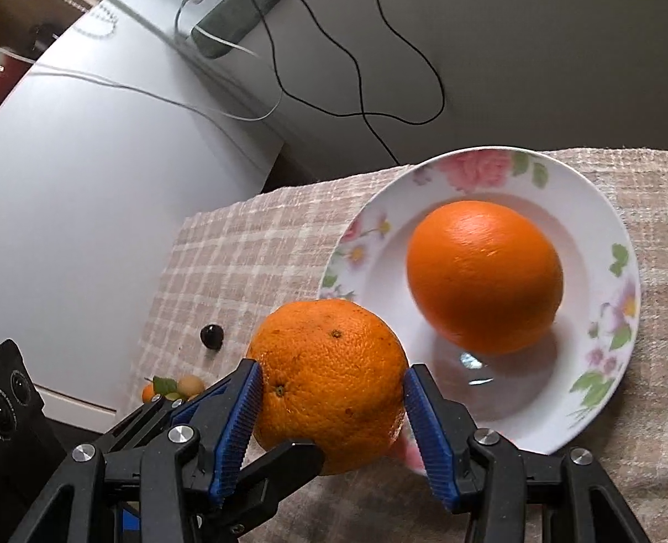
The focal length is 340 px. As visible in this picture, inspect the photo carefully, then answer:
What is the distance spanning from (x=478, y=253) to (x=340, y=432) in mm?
81

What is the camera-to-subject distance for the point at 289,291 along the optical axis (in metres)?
0.281

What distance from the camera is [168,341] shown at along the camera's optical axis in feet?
1.252

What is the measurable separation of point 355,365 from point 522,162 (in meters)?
0.143

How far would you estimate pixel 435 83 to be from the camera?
1.479 ft

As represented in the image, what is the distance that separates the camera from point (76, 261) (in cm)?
40.0

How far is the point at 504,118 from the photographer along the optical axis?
0.464 meters

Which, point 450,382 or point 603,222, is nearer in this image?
point 603,222

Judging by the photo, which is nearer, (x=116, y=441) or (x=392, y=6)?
(x=116, y=441)

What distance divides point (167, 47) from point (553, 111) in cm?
67.0

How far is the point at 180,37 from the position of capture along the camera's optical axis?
18.81 inches

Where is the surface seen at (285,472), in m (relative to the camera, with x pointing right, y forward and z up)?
(-0.015, 0.096, -0.065)

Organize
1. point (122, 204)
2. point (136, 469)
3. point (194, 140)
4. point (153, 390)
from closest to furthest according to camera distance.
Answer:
point (136, 469) → point (153, 390) → point (122, 204) → point (194, 140)

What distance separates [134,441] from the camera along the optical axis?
132mm

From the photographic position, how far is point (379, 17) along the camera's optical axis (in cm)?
36.0

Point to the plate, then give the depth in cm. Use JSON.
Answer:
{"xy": [619, 278], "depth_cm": 10.9}

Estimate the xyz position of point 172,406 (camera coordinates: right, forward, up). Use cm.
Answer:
(-8.4, 15.2, -7.0)

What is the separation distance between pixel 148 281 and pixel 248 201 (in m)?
0.240
